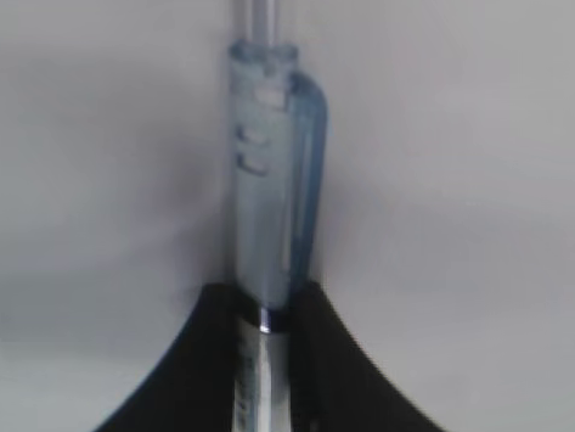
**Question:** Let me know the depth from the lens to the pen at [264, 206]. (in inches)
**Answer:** ~3.7 inches

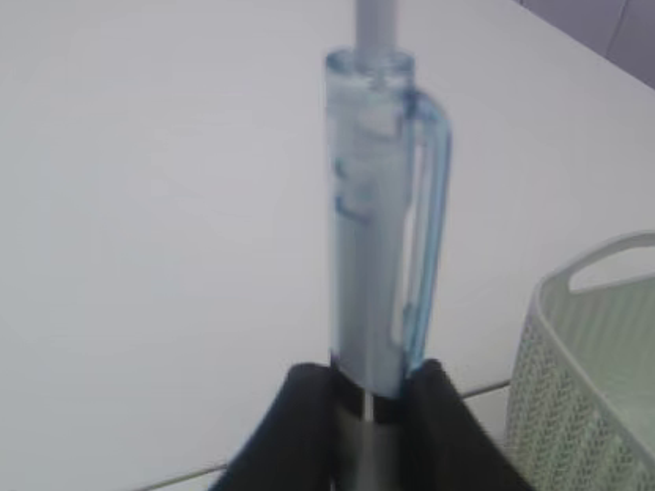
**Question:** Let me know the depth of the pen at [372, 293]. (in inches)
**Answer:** ~3.7 inches

